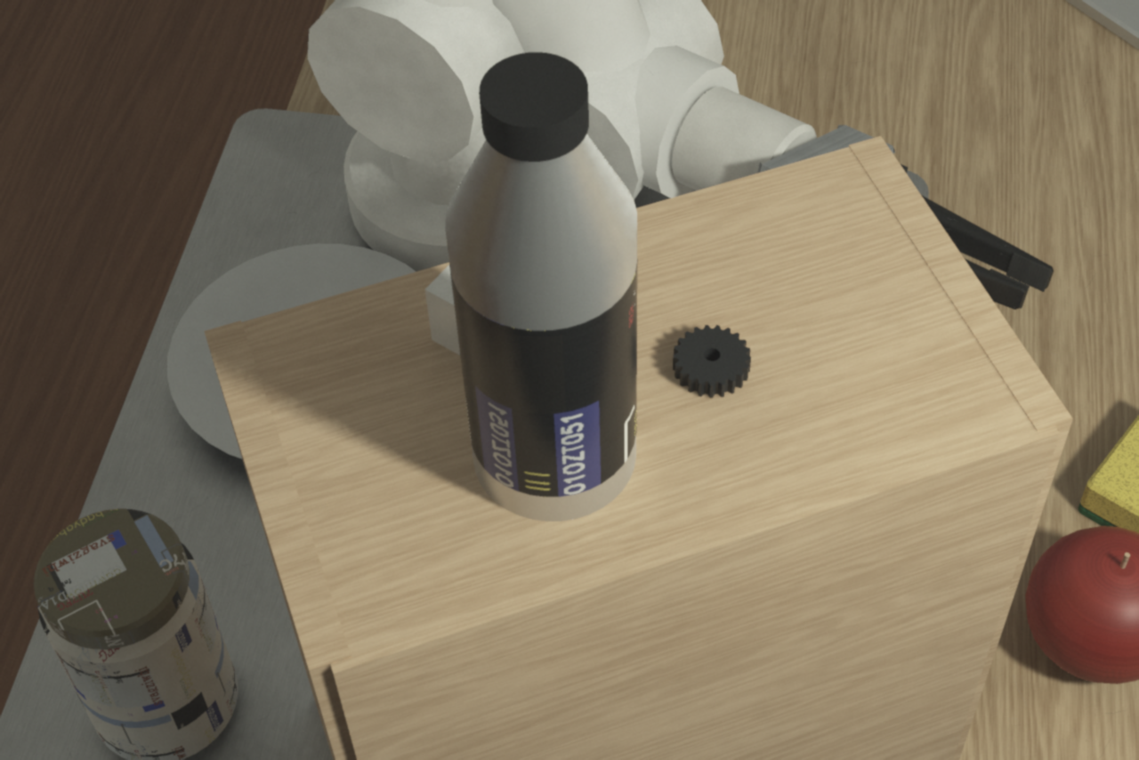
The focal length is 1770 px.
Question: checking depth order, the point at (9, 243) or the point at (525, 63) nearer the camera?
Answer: the point at (525, 63)

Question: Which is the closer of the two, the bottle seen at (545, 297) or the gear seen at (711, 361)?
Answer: the bottle

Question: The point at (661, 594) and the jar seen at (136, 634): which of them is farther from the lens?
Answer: the jar seen at (136, 634)

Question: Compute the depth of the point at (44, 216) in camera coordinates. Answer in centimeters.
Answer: 228 centimetres

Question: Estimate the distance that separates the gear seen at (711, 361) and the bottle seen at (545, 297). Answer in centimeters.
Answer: 14 centimetres

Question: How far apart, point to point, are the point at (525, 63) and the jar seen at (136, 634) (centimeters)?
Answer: 39 centimetres

